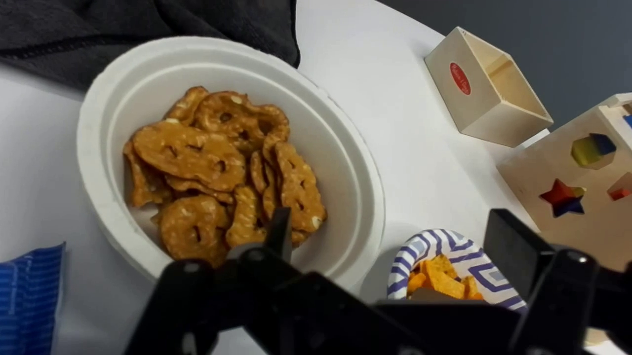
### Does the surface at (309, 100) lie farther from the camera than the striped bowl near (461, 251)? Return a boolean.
False

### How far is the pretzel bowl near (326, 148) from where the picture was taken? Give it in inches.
About 9.3 inches.

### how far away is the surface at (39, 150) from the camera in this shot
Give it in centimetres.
About 18.4 centimetres.

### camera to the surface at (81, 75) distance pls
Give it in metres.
About 0.197 metres.

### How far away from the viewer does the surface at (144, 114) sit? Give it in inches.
About 7.3 inches.

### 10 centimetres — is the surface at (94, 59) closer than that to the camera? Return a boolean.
False

